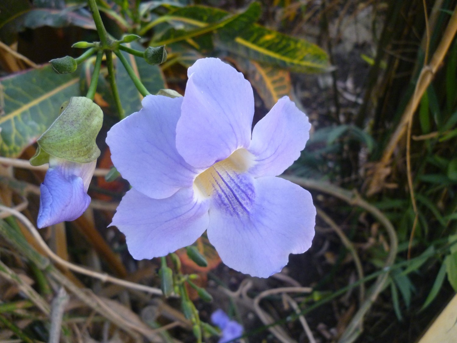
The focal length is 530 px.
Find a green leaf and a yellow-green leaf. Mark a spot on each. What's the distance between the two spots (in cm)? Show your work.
Green leaf: pixel (221, 26), depth ≈ 27.9 cm
Yellow-green leaf: pixel (255, 40), depth ≈ 30.2 cm
Offset across the image ≈ 2.0 cm
Depth offset = 30.2 - 27.9 = 2.3 cm
Total distance = √(offset across the image² + depth offset²) = √(2.0² + 2.3²) = 3.0 cm
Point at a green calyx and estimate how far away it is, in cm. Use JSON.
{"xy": [71, 133], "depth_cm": 17.4}
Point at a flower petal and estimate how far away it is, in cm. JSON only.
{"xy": [214, 113], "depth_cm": 16.9}
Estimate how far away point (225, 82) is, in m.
0.170
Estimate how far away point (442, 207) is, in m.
0.276
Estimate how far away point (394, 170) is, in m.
0.294
